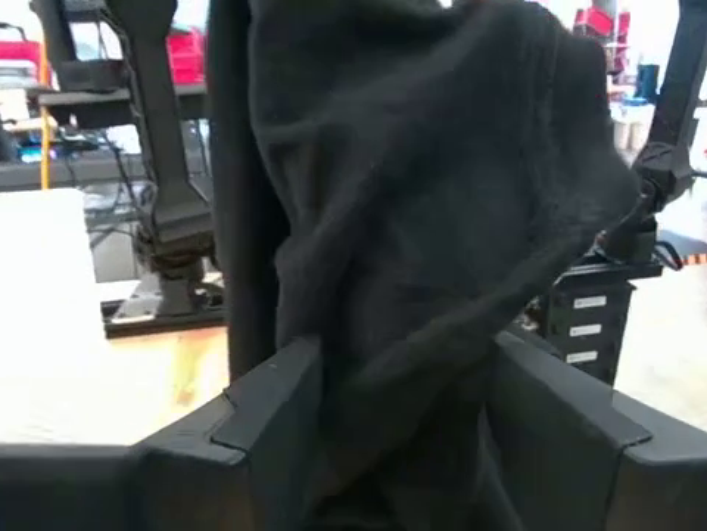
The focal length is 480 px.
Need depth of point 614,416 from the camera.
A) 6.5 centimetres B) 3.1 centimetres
A
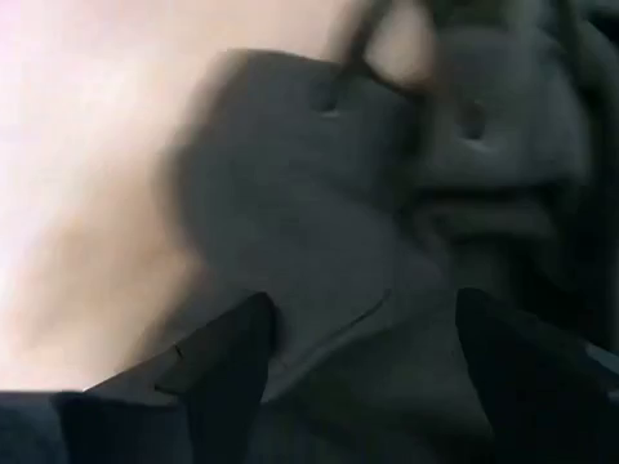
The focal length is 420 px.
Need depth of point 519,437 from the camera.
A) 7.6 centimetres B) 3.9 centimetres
A
